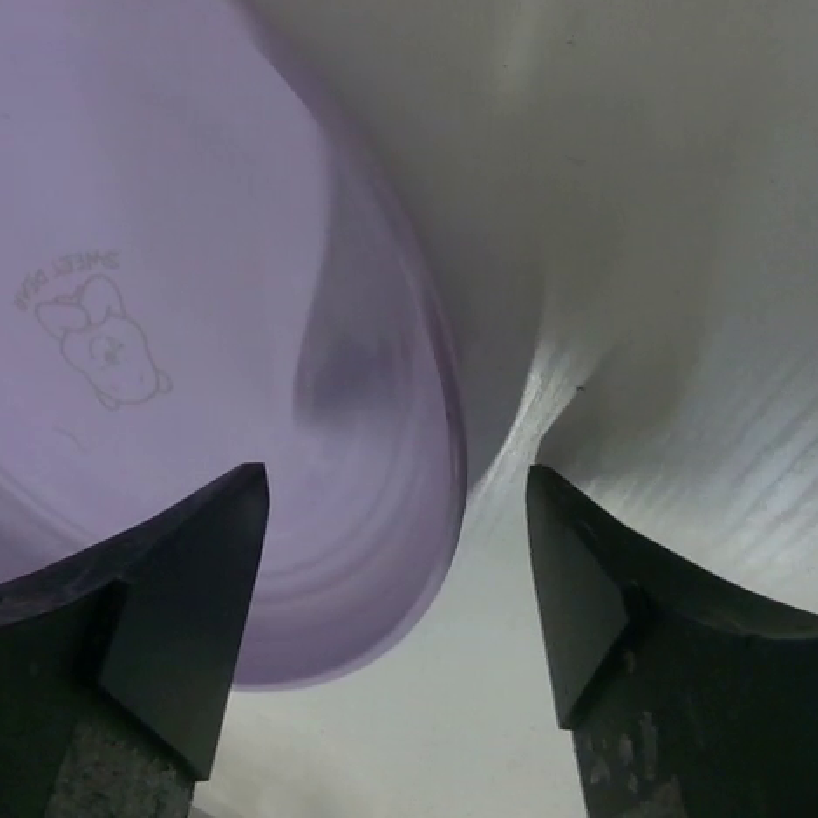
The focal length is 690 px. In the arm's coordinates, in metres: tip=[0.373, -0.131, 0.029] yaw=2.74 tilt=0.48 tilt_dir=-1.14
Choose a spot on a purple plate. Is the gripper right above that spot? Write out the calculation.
Purple plate: pixel (135, 278)
Spot straight below the gripper: (409, 458)
Error right in the image ≈ -0.069 m
Error up in the image ≈ 0.034 m
Image right, in the arm's axes = (cos(yaw), sin(yaw)) = (cos(2.74), sin(2.74)) = (-0.920, 0.391)
Image up, in the arm's axes = (-sin(yaw), cos(yaw)) = (-0.391, -0.920)
Move = error right · image right + error up · image up = -0.069 · (-0.920, 0.391) + 0.034 · (-0.391, -0.920) = (0.050, -0.058) m
Goal = tip + move = (0.373, -0.131) + (0.050, -0.058) = (0.423, -0.189) m
Distance to move = √(0.050² + (-0.058)²) = 0.077 m
Lined up (within 0.02 m)? 0.077 ≥ 0.02, so no
